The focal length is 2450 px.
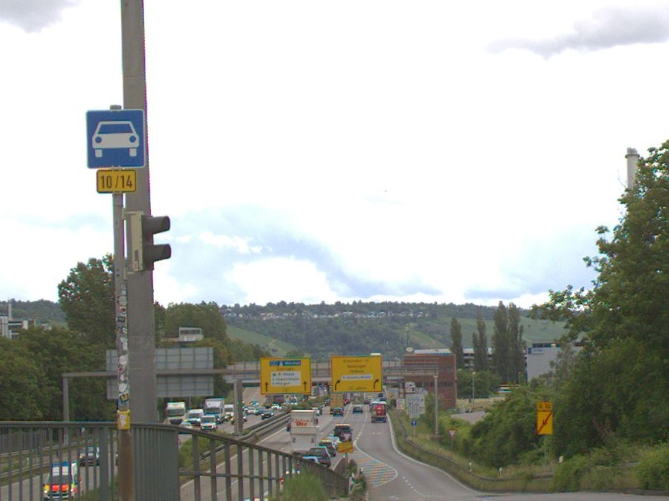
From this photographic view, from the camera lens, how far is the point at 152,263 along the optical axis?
27791 mm

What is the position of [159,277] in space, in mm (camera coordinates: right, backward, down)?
(-1966, -27669, 306)

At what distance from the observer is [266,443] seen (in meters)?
38.0

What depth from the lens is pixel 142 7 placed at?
92.1ft

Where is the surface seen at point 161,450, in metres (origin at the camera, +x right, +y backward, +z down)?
(-1.83, -25.99, 2.11)

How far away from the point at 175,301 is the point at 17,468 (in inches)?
163

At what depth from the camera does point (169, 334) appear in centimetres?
2779

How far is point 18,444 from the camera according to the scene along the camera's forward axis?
958 inches

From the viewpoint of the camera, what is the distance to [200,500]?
89.9ft

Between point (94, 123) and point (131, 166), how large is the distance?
57 cm

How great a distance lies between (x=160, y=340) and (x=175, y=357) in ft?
0.89

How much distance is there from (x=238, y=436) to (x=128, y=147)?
8.11 metres

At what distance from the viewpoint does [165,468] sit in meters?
26.2

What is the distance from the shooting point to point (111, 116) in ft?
82.4

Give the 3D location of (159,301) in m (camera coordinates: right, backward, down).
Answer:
(-1.97, -27.73, 0.57)

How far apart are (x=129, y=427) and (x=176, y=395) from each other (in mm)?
2448

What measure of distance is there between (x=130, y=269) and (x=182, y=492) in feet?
9.81

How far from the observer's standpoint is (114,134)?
25119 mm
